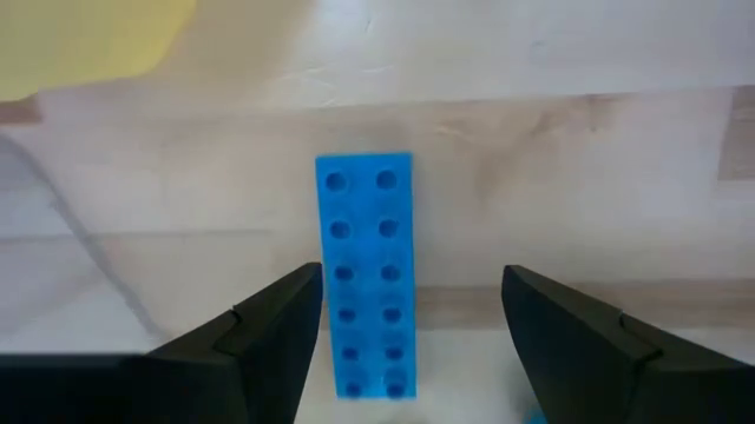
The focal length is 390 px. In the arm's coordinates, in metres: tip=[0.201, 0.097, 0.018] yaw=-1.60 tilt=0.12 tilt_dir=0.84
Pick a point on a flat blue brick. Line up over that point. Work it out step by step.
Flat blue brick: at (365, 277)
Spot straight below the gripper: (416, 250)
Gap right in the picture ≈ -0.018 m
Gap up in the picture ≈ -0.011 m
Picture right, in the arm's axes = (cos(yaw), sin(yaw)) = (cos(-1.60), sin(-1.60)) = (-0.029, -1.000)
Picture up, in the arm's axes = (-sin(yaw), cos(yaw)) = (1.000, -0.029)
Move = gap right · picture right + gap up · picture up = -0.018 · (-0.029, -1.000) + (-0.011) · (1.000, -0.029) = (-0.010, 0.018) m
Target = tip + move = (0.201, 0.097) + (-0.010, 0.018) = (0.191, 0.115) m
Length of the move = √((-0.010)² + 0.018²) = 0.021 m
Lined up before moving (within 0.02 m)? 0.021 ≥ 0.02, so no
